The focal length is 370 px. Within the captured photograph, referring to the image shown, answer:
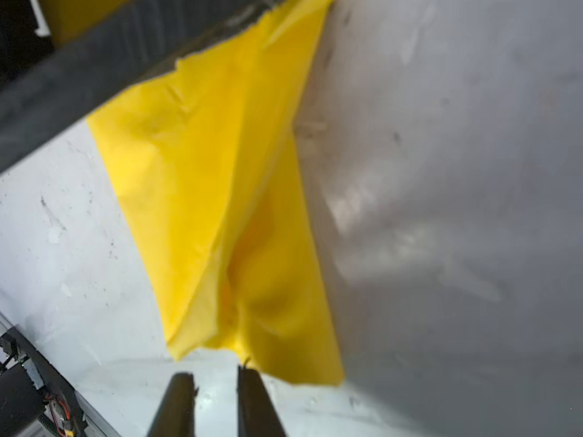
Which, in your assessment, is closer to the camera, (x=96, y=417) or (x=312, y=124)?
(x=312, y=124)

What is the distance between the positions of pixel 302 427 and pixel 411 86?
0.338 ft

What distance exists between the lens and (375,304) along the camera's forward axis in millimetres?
87

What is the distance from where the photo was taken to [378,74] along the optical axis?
63 millimetres

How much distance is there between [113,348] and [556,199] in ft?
0.705

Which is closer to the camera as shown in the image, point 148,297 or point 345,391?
point 345,391

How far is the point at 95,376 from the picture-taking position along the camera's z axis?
26.0 cm

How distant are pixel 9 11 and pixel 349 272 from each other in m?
0.086

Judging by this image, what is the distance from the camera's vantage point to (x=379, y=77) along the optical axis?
6.3 centimetres

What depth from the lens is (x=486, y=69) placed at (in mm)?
56

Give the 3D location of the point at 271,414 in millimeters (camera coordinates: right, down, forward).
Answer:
(-5, 37, 81)

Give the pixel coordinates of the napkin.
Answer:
[232, 201]

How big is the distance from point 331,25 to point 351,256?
4.4 centimetres

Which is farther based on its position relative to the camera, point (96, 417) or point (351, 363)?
point (96, 417)

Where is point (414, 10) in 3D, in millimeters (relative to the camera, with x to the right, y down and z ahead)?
(17, -29, 56)

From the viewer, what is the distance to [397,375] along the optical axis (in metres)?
0.093

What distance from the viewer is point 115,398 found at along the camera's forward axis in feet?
0.809

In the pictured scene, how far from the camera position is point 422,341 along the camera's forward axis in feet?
0.278
